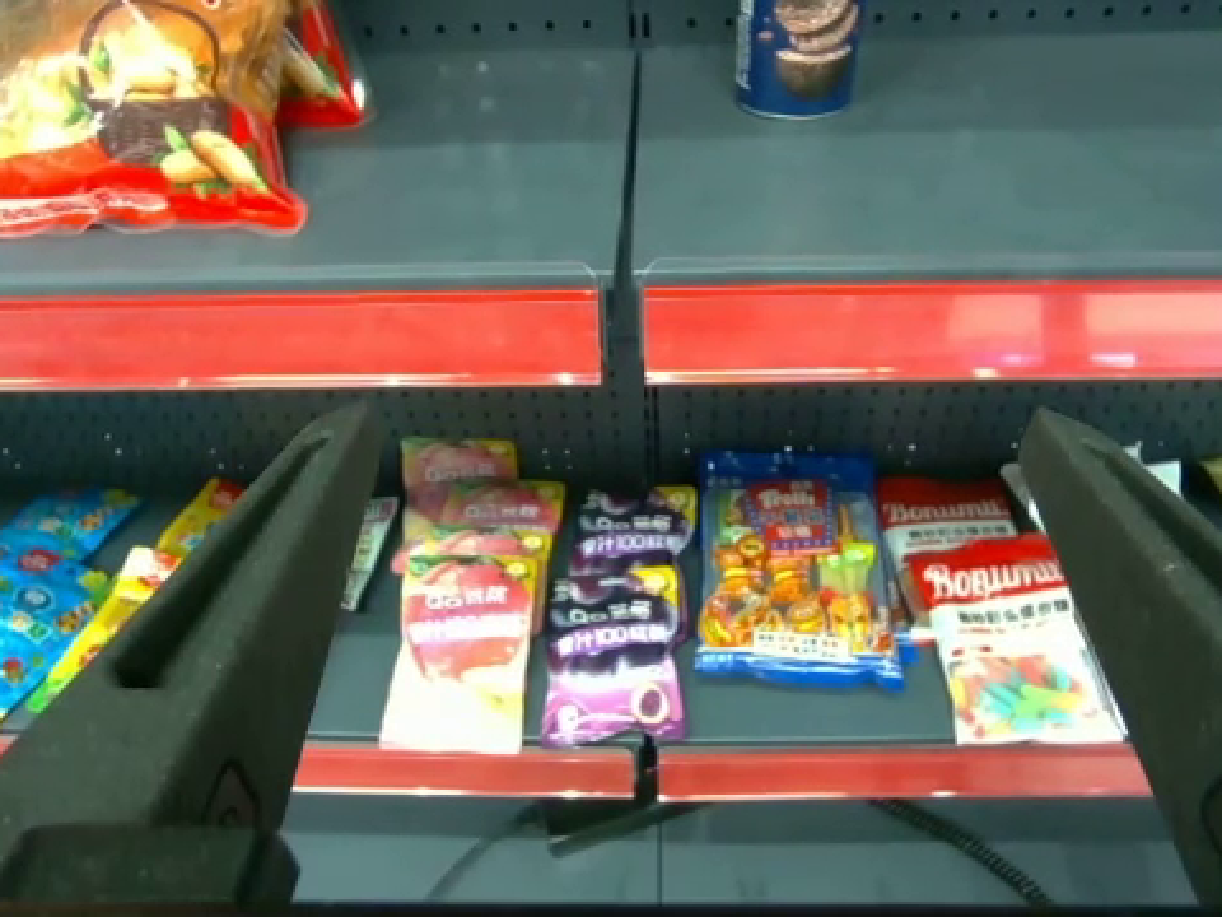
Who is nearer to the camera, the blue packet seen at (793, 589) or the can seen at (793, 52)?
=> the can
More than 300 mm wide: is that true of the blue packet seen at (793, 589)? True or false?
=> false
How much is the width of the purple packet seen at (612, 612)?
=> 95 mm
